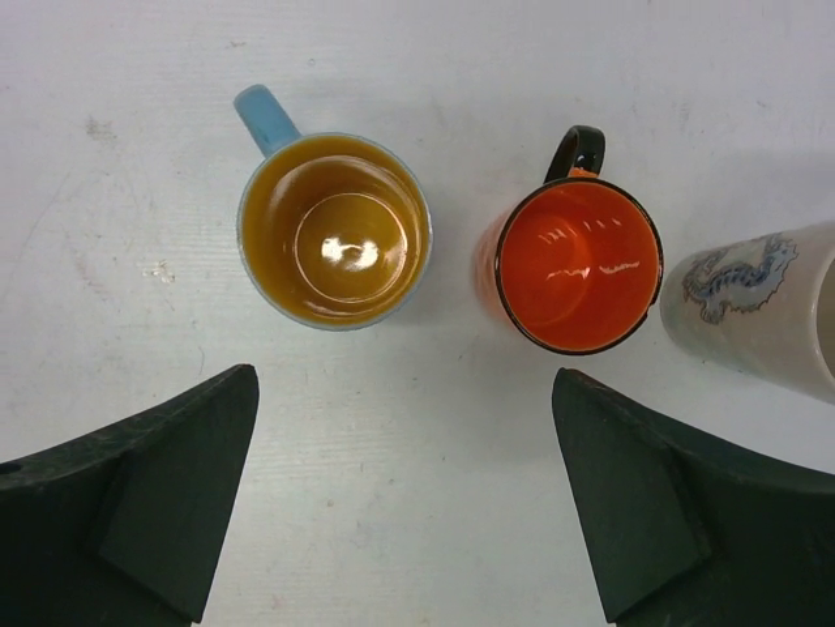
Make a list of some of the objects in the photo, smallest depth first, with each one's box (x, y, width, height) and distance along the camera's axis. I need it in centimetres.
1. white dragon mug: [660, 222, 175, 182]; 23.9 cm
2. blue and yellow mug: [235, 85, 197, 245]; 32.6 cm
3. orange mug: [474, 125, 189, 230]; 33.6 cm

